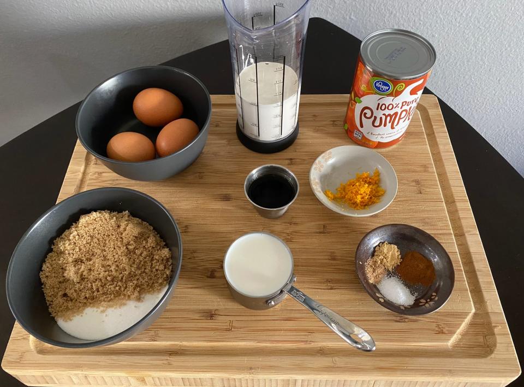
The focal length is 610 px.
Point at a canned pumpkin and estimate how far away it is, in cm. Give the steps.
Position in the image: (387, 87)
Opposite edges: (365, 146), (407, 31)
Apparent size = sqrt((407 - 365)^2 + (146 - 31)^2) = 122 px
Physical size ≈ 12.2 cm
Distance from the camera = focal length * physical size / apparent size = 610 * 12.2 / 122 = 61.0 cm
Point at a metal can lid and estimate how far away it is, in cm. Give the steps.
Position in the image: (397, 53)
Opposite edges: (360, 48), (435, 59)
Apparent size = sqrt((435 - 360)^2 + (59 - 48)^2) = 76 px
Physical size ≈ 7.5 cm
Distance from the camera = focal length * physical size / apparent size = 610 * 7.5 / 76 = 60.2 cm
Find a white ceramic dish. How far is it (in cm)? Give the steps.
Position in the image: (346, 170)
Opposite edges: (309, 170), (397, 182)
Apparent size = sqrt((397 - 309)^2 + (182 - 170)^2) = 89 px
Physical size ≈ 9.4 cm
Distance from the camera = focal length * physical size / apparent size = 610 * 9.4 / 89 = 64.4 cm
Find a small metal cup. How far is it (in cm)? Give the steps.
Position in the image: (308, 303)
Opposite edges: (223, 265), (374, 342)
Apparent size = sqrt((374 - 223)^2 + (342 - 265)^2) = 169 px
Physical size ≈ 14.6 cm
Distance from the camera = focal length * physical size / apparent size = 610 * 14.6 / 169 = 52.7 cm
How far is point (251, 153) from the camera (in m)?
0.676
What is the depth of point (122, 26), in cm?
79.5
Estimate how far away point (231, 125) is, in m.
0.701
